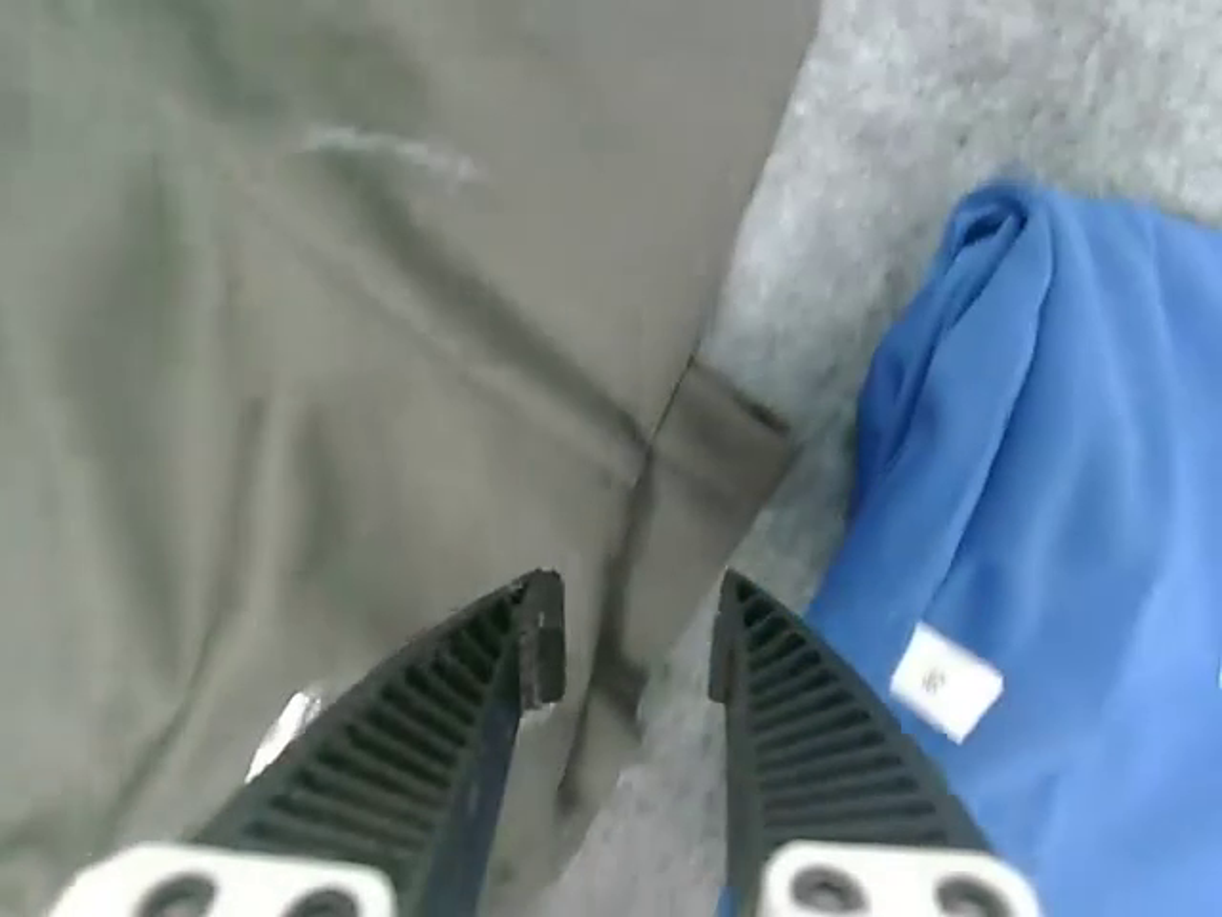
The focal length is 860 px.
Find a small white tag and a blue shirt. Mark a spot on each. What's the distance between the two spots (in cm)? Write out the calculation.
Small white tag: pixel (942, 681), depth ≈ 16.0 cm
Blue shirt: pixel (1032, 476), depth ≈ 15.1 cm
Difference in the image plane ≈ 4.0 cm
Depth difference = 16.0 − 15.1 = 0.9 cm
Total distance = √(difference in the image plane² + depth difference²) = √(4.0² + 0.9²) = 4.1 cm
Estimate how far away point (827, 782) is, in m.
0.088
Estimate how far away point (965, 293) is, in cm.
14.5
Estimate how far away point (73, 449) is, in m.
0.165
